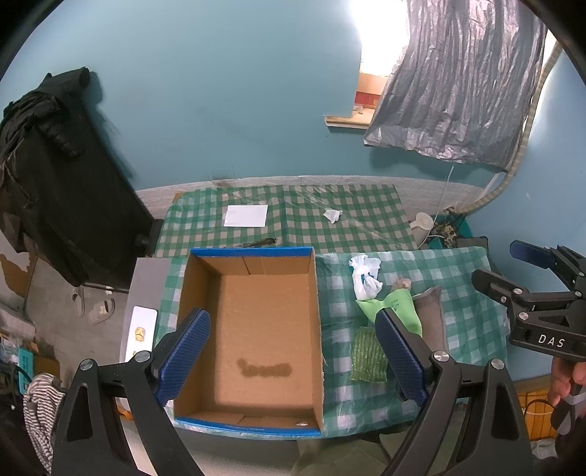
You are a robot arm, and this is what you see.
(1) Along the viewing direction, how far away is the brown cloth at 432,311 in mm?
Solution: 366
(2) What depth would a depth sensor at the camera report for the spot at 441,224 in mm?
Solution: 1258
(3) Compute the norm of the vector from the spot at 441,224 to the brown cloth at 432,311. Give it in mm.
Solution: 1185
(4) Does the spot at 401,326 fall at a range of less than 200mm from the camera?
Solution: yes
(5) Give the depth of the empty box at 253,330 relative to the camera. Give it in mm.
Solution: 417
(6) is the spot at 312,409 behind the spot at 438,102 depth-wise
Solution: no
